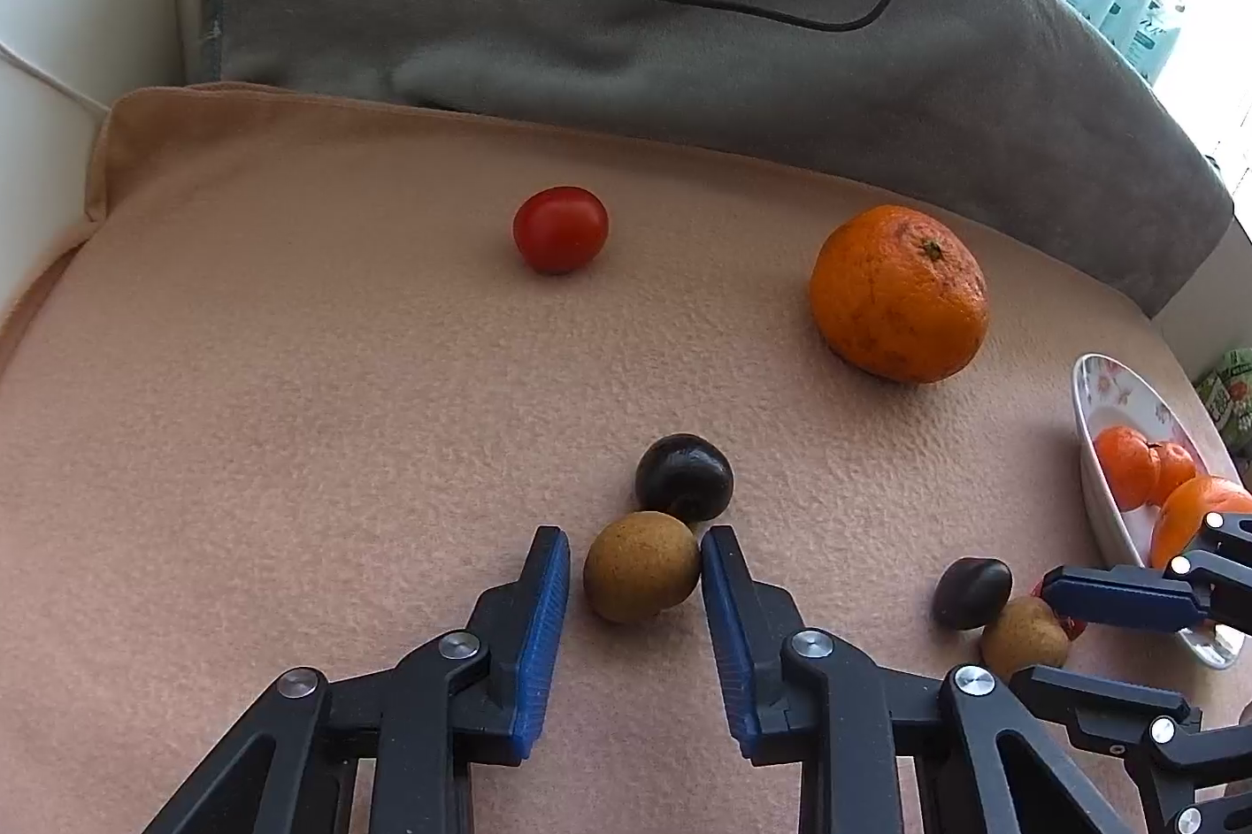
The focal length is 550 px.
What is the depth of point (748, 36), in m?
0.203
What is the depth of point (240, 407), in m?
0.123
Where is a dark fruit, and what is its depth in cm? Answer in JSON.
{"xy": [684, 476], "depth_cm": 13.1}
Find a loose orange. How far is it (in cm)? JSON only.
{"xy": [901, 293], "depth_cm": 16.2}
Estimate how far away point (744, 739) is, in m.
0.066
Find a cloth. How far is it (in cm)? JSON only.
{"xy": [293, 390], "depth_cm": 13.1}
